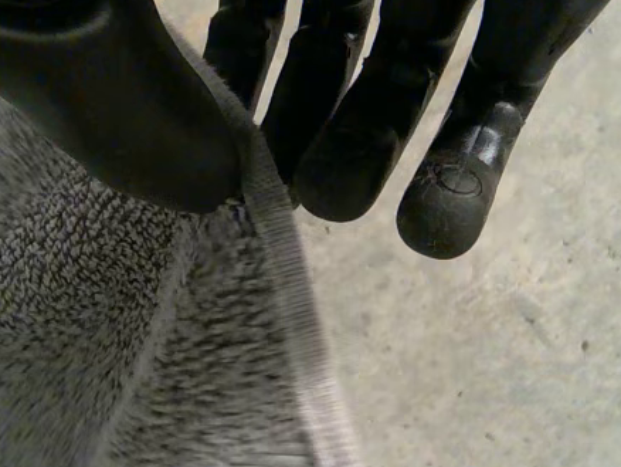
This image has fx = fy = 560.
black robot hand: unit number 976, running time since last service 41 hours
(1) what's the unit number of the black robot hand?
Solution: 976
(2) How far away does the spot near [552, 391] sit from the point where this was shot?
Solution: 66.4 cm.
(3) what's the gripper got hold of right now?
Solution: a grey fuzzy towel-like cloth
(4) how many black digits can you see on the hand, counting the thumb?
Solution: there are five, counting the thumb.
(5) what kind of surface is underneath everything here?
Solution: a pale, speckled surface that looks like concrete is under the hand and what it's holding.
